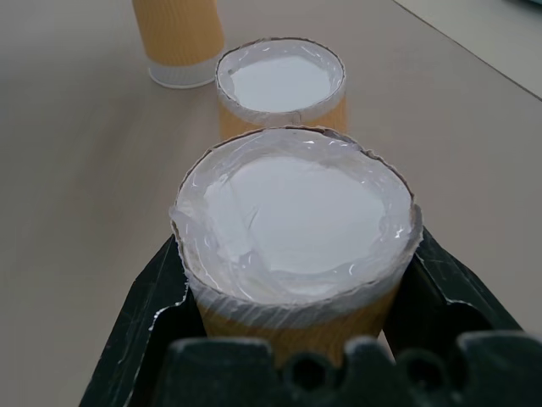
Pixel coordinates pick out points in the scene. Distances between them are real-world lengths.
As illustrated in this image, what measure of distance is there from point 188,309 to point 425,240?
5.2cm

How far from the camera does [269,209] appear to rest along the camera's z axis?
72mm

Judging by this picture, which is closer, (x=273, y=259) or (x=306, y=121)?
(x=273, y=259)

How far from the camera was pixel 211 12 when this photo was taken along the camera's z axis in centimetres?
24.5

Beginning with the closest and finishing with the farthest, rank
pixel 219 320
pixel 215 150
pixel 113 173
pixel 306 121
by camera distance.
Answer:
pixel 219 320
pixel 215 150
pixel 306 121
pixel 113 173

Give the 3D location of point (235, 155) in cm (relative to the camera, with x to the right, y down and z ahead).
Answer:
(-0.7, -1.1, 8.1)

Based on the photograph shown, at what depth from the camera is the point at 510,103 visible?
0.252 m

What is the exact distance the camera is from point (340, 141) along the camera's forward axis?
0.081 metres

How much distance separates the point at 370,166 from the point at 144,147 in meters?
0.198

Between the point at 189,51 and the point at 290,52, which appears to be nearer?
the point at 290,52

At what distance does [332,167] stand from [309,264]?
0.086 ft

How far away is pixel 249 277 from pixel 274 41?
124 millimetres

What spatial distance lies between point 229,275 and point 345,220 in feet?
0.086

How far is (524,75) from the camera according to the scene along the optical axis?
0.887ft

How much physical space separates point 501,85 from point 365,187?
26.9 cm

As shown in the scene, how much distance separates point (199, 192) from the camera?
76 millimetres

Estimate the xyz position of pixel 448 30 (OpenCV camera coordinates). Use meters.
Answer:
(0.176, -0.167, 0.321)

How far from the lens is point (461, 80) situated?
272mm

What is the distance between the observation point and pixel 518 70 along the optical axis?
10.82 inches

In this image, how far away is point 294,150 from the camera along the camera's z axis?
0.268ft

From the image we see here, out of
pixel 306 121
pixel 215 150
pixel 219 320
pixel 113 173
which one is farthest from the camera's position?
pixel 113 173

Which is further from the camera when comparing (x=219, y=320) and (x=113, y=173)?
(x=113, y=173)

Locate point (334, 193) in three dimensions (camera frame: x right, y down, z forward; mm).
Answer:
(15, -2, 74)
